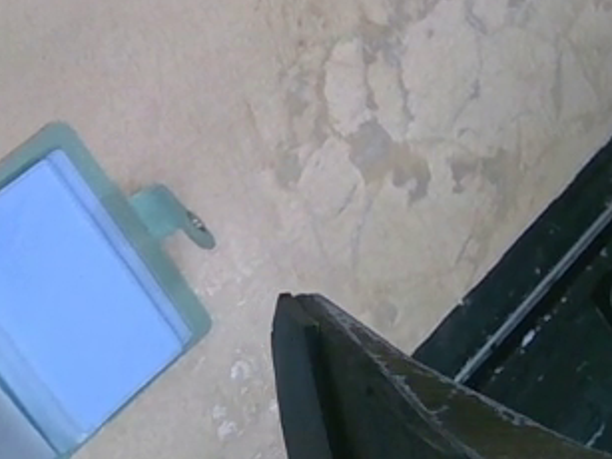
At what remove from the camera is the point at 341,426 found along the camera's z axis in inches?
4.32

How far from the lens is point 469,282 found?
0.435m

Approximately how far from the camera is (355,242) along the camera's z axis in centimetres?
40.0

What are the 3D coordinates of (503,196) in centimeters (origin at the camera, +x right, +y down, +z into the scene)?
(9.3, -1.7, 44.8)

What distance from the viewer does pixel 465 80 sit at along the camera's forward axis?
43.8 centimetres

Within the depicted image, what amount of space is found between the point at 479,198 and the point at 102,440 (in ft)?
0.708

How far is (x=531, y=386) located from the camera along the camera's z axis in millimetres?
448

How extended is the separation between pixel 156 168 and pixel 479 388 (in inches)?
7.52

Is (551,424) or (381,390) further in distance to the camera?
(551,424)

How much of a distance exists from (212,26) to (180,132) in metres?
0.049

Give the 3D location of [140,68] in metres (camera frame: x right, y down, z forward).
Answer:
(-0.068, -0.066, 0.344)

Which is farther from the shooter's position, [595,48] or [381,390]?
[595,48]

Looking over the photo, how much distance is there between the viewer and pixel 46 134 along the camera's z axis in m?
0.320

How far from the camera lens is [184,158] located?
0.354 m

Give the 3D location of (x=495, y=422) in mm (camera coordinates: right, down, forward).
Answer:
(19, 19, 96)

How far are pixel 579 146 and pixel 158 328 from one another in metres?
0.255

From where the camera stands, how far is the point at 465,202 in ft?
1.428

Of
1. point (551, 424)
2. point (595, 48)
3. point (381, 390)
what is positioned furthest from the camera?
point (595, 48)

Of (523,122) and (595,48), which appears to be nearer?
(523,122)

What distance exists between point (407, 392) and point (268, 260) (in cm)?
27.6

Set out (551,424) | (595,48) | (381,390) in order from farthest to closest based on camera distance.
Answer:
(595,48) > (551,424) > (381,390)

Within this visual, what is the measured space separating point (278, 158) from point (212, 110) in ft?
0.122

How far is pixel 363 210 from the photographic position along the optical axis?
15.86 inches
